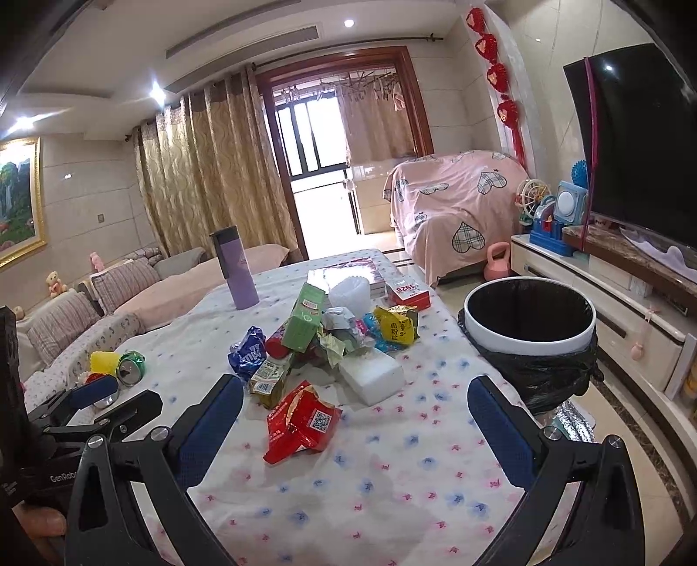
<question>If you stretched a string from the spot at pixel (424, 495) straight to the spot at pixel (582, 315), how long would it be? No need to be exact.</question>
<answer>13 inches.</answer>
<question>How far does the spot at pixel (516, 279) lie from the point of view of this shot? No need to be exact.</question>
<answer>15 inches.</answer>
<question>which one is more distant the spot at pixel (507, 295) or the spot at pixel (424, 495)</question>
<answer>The spot at pixel (507, 295).</answer>
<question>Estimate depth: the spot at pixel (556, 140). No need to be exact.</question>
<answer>40 inches.</answer>
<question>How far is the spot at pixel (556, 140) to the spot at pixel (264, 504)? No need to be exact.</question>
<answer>74 inches.</answer>
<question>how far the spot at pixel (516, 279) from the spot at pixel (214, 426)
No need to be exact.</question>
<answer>18 inches.</answer>
